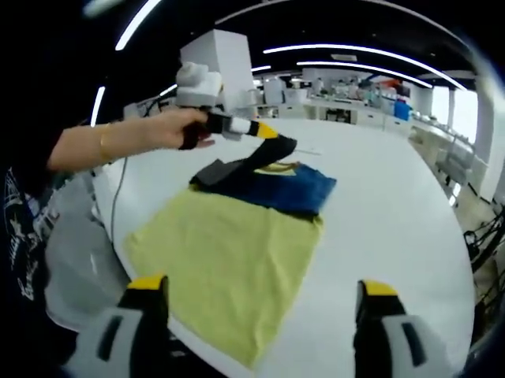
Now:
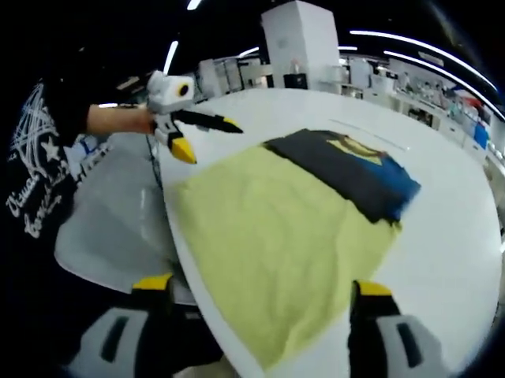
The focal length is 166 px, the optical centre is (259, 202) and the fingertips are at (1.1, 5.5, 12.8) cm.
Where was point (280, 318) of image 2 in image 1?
[243, 324]
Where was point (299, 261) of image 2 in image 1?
[243, 274]
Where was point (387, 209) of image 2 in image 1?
[306, 210]
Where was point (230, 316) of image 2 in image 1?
[203, 334]
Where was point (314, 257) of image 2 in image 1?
[254, 266]
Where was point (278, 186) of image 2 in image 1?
[210, 218]
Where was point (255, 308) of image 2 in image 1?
[221, 321]
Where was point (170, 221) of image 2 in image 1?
[128, 271]
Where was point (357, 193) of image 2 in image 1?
[277, 205]
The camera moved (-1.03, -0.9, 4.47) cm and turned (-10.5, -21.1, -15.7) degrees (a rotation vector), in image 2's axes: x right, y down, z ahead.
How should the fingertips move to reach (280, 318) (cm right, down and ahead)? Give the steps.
Same point in image 1: (243, 324)
Lens distortion: large, but it has little effect on this depth
Corrected for the turn = (243, 324) rotated by (10.5, 21.1, 15.7) degrees = (277, 283)
Disparity in y = 283 - 318 = -35 px
Pixels from centre = 283 - 202 = 81 px
Depth = (focal length * move down - pixels from centre * move ahead) / disparity = (166 * (-0.9) - 81 * 4.47) / (-35) = (-149.4 - 362.07) / (-35) = -511.47 / (-35) = 14.6 cm
Right of the camera ~ 2.2 cm
Down from the camera ~ 12.5 cm
Offset = (right, down, depth) - fingertips = (2.2, 12.5, 14.6) - (1.1, 5.5, 12.8) = (1.1, 7.0, 1.8) cm
Is that point where the fingertips would close? no
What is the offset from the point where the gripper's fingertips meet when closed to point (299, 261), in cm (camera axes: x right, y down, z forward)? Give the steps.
Same point in image 1: (243, 274)
Lens distortion: small
Corrected for the turn = (243, 274) rotated by (10.5, 21.1, 15.7) degrees = (289, 243)
Disparity in y = 243 - 261 = -18 px
Pixels from centre = 243 - 202 = 41 px
Depth = (focal length * move down - pixels from centre * move ahead) / disparity = (166 * (-0.9) - 41 * 4.47) / (-18) = (-149.4 - 183.27) / (-18) = -332.67 / (-18) = 18.5 cm
Right of the camera ~ 4.7 cm
Down from the camera ~ 7.1 cm
Offset = (right, down, depth) - fingertips = (4.7, 7.1, 18.5) - (1.1, 5.5, 12.8) = (3.6, 1.6, 5.7) cm
Is that point where the fingertips would close? no
